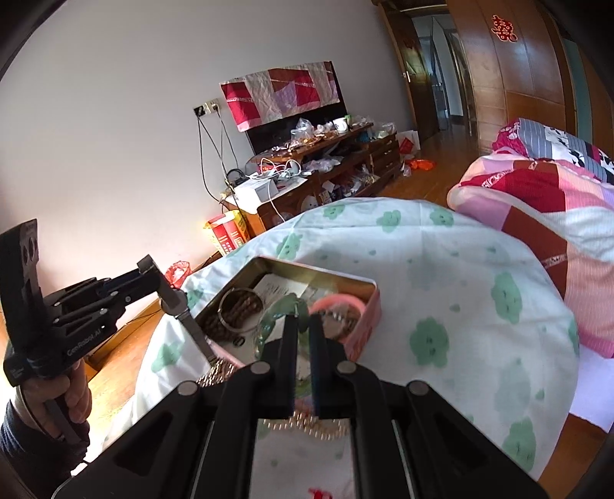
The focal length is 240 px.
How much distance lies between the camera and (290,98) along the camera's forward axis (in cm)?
131.4

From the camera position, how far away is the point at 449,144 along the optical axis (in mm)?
2386

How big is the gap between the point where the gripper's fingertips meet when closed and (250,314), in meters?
0.207

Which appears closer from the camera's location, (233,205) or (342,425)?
(342,425)

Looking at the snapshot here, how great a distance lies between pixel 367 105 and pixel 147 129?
76.09 inches

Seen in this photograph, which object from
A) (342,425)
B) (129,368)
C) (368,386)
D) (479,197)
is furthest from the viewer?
(129,368)

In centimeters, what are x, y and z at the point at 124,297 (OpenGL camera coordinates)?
(-14.3, -2.9, -15.1)

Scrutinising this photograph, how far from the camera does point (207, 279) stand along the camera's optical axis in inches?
16.37

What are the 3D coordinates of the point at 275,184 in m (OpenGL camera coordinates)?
(-0.132, 0.424, -1.250)

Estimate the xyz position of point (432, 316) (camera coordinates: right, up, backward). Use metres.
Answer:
(0.152, -0.063, -0.235)

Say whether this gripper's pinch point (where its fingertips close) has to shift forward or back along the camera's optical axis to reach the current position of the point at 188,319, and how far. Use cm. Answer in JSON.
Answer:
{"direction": "forward", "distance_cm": 8.1}

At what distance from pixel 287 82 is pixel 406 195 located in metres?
1.194

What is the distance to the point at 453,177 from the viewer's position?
5.488 feet

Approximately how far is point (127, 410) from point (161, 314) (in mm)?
1396

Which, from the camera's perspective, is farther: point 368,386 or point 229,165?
point 229,165

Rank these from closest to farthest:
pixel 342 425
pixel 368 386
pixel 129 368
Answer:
pixel 368 386 < pixel 342 425 < pixel 129 368

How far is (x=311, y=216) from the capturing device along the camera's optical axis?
474 mm

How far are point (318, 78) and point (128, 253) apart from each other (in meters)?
1.820

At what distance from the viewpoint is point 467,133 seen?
2652mm

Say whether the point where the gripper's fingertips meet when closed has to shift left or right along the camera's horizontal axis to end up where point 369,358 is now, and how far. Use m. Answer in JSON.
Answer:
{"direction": "right", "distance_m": 0.073}

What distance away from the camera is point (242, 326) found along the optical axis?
30.7 centimetres

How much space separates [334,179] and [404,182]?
72.3 centimetres

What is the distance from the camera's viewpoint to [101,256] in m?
1.119

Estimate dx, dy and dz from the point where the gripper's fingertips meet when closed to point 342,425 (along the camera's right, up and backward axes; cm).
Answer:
(3.9, -11.7, -4.9)

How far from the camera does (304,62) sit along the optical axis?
4.508 feet

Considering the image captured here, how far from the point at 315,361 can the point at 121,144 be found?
61.86 inches

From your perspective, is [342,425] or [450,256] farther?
[450,256]
